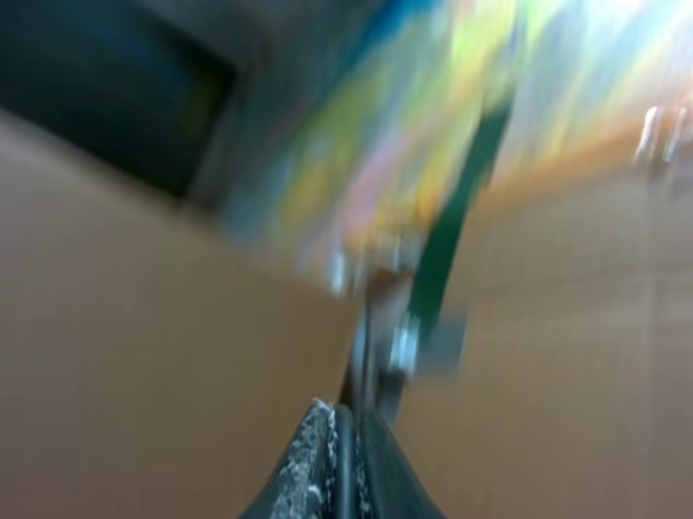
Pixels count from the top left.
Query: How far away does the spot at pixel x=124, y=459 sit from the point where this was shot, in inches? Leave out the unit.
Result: 12.5
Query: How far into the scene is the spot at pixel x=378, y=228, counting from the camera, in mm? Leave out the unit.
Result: 617
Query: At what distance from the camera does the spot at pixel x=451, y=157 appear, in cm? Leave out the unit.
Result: 55.4
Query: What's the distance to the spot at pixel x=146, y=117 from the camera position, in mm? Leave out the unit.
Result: 2024
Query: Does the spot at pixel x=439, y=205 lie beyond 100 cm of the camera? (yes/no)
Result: no
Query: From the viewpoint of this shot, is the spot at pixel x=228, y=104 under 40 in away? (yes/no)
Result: no
